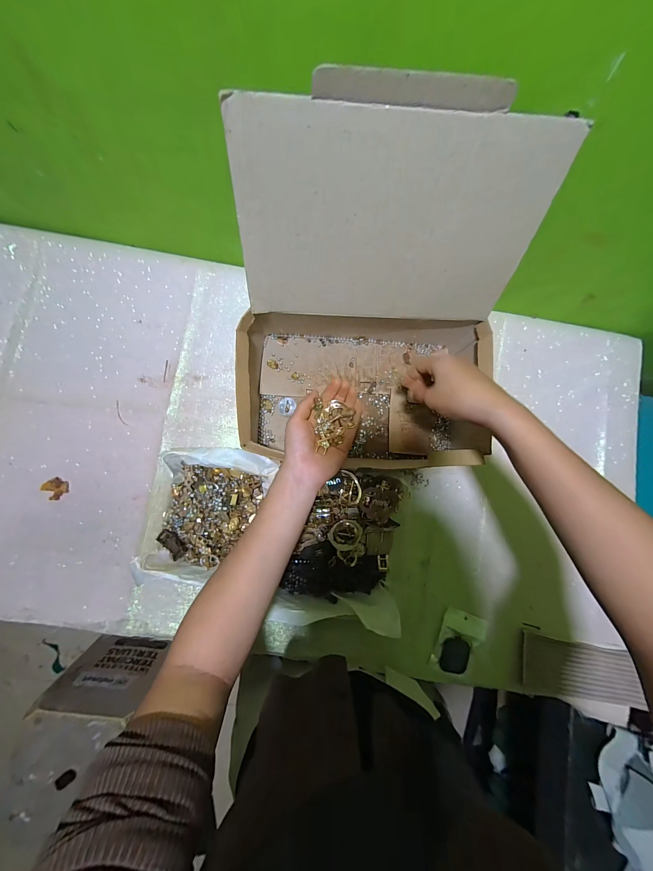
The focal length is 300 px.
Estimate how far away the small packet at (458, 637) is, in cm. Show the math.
Edge pixels: (468, 613), (449, 674)
True size ≈ 9.9 cm
Size in the image = sqrt((468 - 449)^2 + (674 - 613)^2) = 64 px
Distance from the camera = focal length * true size / size in the image = 300 * 9.9 / 64 = 46.4 cm
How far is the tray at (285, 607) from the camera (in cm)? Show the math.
Edge pixels: (133, 560), (399, 635)
True size ≈ 40.1 cm
Size in the image = sqrt((399 - 133)^2 + (635 - 560)^2) = 276 px
Distance from the camera = focal length * true size / size in the image = 300 * 40.1 / 276 = 43.6 cm
